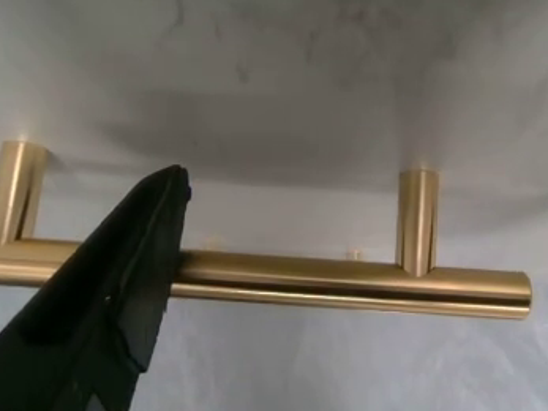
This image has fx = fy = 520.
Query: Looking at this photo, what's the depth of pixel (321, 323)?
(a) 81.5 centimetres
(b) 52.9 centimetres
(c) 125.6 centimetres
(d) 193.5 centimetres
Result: (b)
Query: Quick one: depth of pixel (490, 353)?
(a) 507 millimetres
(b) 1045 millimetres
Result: (a)
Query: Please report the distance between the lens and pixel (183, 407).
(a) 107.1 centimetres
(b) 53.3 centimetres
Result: (b)
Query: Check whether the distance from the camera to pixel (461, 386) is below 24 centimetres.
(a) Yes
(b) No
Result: (b)
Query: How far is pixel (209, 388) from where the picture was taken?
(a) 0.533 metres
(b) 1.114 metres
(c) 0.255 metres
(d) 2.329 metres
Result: (a)
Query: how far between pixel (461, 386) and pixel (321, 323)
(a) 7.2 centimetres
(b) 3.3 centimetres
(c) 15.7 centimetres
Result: (c)
